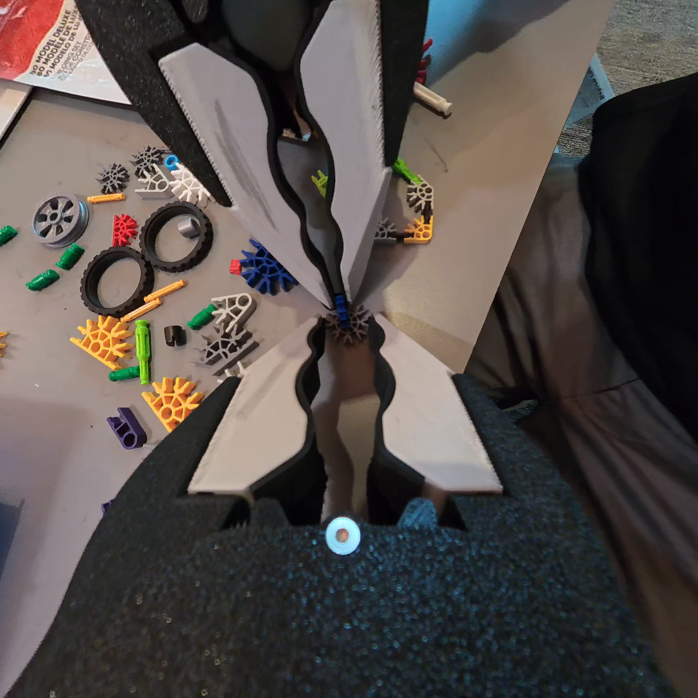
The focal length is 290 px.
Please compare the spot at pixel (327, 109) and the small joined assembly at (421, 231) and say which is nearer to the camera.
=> the spot at pixel (327, 109)
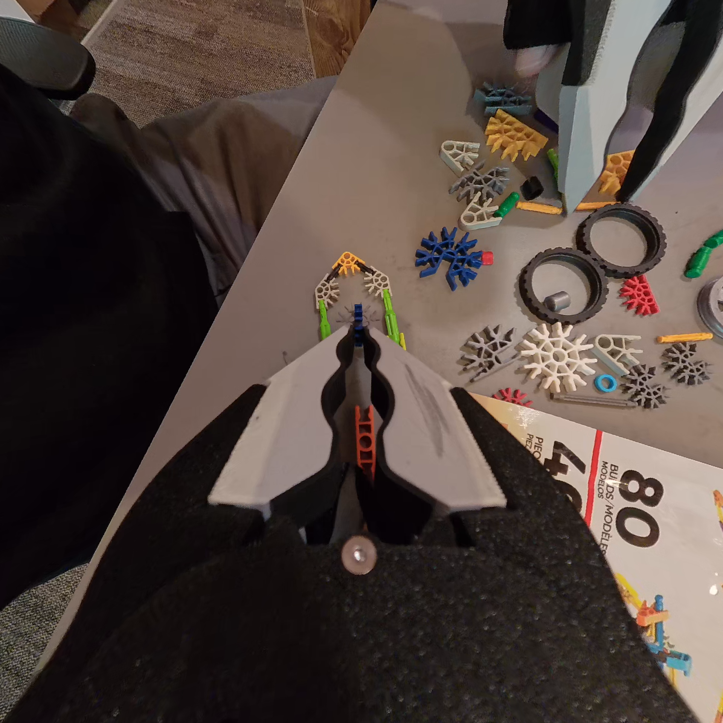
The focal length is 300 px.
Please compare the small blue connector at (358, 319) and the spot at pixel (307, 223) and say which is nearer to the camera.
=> the small blue connector at (358, 319)
